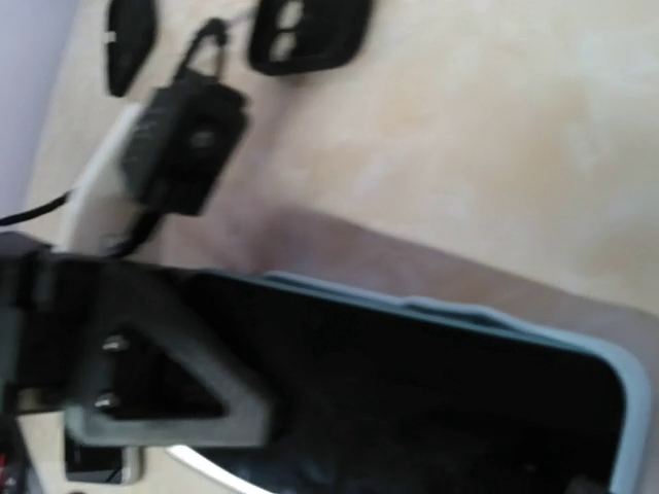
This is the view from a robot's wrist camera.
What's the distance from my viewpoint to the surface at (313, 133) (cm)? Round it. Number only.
22
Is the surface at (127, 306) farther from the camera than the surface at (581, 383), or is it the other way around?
surface at (127, 306)
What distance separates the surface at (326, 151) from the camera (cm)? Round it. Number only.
21
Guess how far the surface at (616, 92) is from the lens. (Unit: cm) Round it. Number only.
13
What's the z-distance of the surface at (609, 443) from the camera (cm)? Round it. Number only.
10
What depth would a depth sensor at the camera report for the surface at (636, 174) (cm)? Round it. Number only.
12
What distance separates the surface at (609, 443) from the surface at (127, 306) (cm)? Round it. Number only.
15
